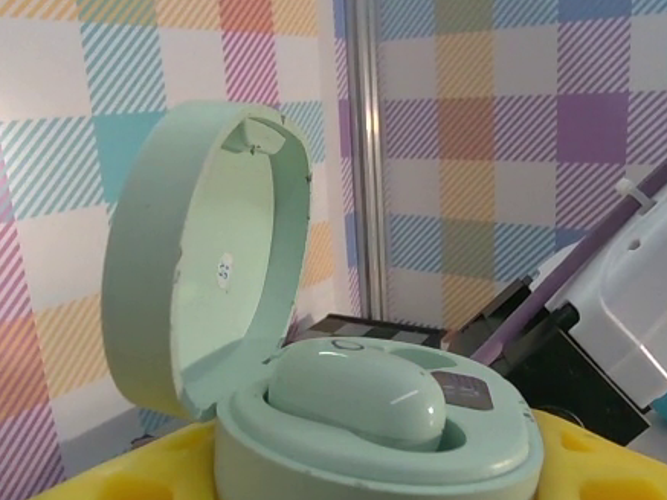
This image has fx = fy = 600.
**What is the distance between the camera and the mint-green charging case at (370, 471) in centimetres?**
5.7 cm

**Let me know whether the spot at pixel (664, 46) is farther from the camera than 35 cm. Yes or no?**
yes

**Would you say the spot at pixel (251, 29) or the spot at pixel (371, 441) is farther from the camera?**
the spot at pixel (251, 29)

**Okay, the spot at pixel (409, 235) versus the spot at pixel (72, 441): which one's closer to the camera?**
the spot at pixel (72, 441)

